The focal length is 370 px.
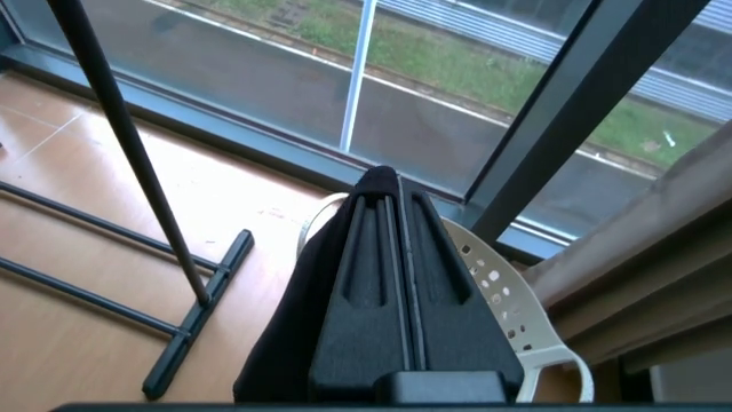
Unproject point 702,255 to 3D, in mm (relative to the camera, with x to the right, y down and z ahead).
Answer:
(489, 74, 535)

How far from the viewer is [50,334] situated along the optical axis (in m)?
0.698

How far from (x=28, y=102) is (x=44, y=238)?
1.501 ft

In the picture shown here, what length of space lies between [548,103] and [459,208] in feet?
1.320

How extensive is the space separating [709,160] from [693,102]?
20.0 cm

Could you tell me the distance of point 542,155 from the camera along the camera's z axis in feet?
2.186

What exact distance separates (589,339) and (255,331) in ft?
2.319

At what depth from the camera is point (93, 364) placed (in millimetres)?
685

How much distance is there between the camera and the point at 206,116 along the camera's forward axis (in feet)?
3.402

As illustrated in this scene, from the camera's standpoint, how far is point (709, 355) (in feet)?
2.344

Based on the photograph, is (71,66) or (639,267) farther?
(71,66)

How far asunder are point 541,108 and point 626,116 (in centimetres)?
15.0

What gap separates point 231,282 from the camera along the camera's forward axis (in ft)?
2.714

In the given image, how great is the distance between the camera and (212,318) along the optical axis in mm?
773

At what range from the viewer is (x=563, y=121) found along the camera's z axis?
0.610 m

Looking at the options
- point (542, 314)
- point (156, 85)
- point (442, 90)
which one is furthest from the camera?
point (156, 85)

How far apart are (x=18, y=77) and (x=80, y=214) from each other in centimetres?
55.4

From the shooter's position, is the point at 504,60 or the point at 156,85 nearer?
the point at 504,60

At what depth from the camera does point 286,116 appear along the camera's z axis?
0.995 meters

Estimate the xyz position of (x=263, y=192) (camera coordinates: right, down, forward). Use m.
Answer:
(-0.269, -0.033, 0.980)

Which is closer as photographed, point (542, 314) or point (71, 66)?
point (542, 314)

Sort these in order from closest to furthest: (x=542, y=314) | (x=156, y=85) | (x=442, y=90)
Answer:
(x=542, y=314)
(x=442, y=90)
(x=156, y=85)

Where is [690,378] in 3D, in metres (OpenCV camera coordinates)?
(0.646, 0.345, 0.734)
